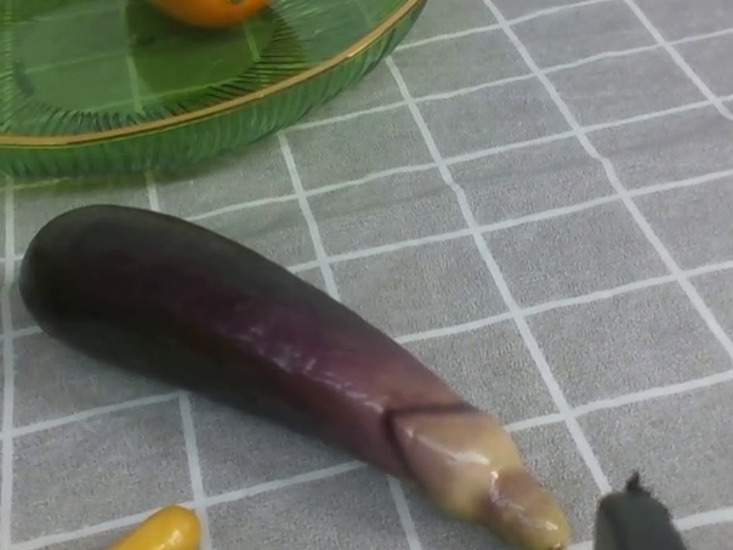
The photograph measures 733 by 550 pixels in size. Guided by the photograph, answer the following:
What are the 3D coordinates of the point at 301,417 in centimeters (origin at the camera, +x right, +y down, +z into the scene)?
(-1.6, 3.4, 26.1)

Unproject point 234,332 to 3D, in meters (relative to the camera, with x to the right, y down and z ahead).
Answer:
(-0.032, 0.014, 0.267)

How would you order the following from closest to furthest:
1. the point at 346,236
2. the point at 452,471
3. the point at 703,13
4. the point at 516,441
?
the point at 452,471
the point at 516,441
the point at 346,236
the point at 703,13

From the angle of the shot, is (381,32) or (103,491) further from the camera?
(381,32)

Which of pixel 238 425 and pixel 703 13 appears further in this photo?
pixel 703 13

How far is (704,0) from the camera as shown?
42.4cm

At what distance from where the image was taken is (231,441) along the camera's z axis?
0.284 m

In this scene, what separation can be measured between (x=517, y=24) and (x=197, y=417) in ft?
0.708

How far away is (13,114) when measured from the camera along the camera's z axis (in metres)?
0.416

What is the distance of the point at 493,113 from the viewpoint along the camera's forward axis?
38.4 centimetres

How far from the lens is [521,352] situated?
0.976 ft

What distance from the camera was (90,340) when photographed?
29.2 cm

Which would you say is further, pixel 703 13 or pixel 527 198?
pixel 703 13

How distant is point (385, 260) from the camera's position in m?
0.331

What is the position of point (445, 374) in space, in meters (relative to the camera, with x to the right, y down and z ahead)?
(0.021, 0.027, 0.294)

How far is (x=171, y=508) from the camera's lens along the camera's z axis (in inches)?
9.99

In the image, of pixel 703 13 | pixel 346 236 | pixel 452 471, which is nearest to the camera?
pixel 452 471

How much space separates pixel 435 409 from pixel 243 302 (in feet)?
0.182

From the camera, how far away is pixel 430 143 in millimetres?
373

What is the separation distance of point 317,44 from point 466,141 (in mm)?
87

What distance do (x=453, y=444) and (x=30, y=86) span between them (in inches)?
10.44

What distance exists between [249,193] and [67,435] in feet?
0.357

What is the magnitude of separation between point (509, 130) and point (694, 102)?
0.062 meters
